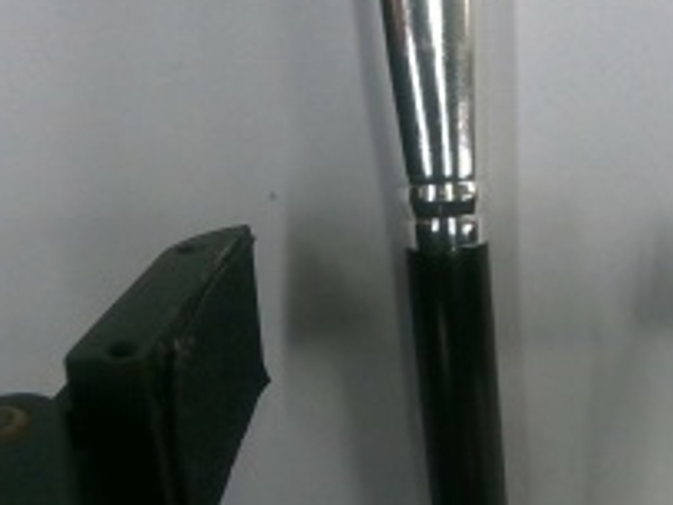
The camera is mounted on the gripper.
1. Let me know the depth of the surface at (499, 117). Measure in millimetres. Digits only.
102
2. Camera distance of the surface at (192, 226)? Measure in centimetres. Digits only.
10.9
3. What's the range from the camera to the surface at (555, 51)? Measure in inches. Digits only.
4.0
